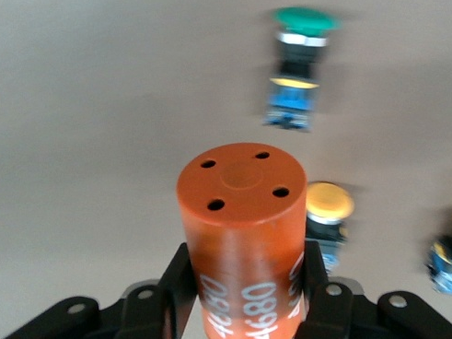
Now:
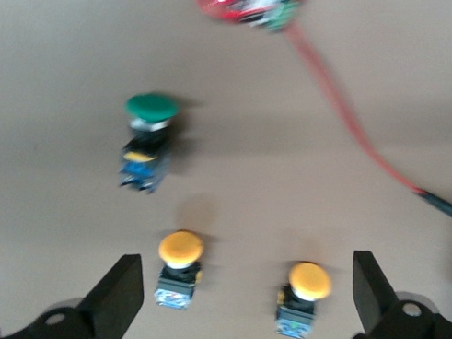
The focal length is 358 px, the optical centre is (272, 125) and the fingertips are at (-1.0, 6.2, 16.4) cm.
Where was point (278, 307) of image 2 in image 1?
[435, 262]
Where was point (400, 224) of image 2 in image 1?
out of view
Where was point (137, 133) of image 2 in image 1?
[289, 51]
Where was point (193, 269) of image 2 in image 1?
[339, 225]
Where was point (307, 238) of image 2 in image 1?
out of view
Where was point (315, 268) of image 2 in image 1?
out of view
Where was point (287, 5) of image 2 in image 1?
out of view
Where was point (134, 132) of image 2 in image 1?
[286, 50]
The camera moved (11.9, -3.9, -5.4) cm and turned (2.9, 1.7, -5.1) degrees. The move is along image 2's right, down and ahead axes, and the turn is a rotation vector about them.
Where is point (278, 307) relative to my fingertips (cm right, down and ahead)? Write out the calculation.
Match in image 1: (435, 262)
Lens distortion: small
Without the rotation = (435, 262) rotated by (-2.9, -1.7, 5.1) degrees = (412, 295)
Shift in x = 412 − 278 = 134 px
Pixels from centre = 412 − 272 = 140 px
Depth = (focal length × move right − pixels from centre × move ahead) / shift = (358 × 11.9 − 140 × (-5.4)) / 134 = (4260.2 − (-756)) / 134 = 5016.2 / 134 = 37.4 cm
Right of the camera = (x − centre x) × depth / focal length = (278 − 272) × 37.4 / 358 = 0.6 cm
Down from the camera = (y − centre y) × depth / focal length = (307 − 125) × 37.4 / 358 = 19.0 cm
From the fingertips = (right, down, depth) − fingertips = (0.6, 19.0, 37.4) − (-1.0, 6.2, 16.4) = (1.6, 12.8, 21.0) cm
Would closing now pinch that exact spot? no
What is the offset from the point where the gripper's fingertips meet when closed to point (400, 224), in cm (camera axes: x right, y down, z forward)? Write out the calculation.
Match in image 1: out of view, so can't triangulate
Depth ≈ 33.6 cm
Right of the camera = (x − centre x) × depth / focal length = (400 − 272) × 33.6 / 358 = 12.0 cm
Down from the camera = (y − centre y) × depth / focal length = (224 − 125) × 33.6 / 358 = 9.3 cm
From the fingertips = (right, down, depth) − fingertips = (12.0, 9.3, 33.6) − (-1.0, 6.2, 16.4) = (13.0, 3.1, 17.2) cm
Would closing now pinch that exact spot? no
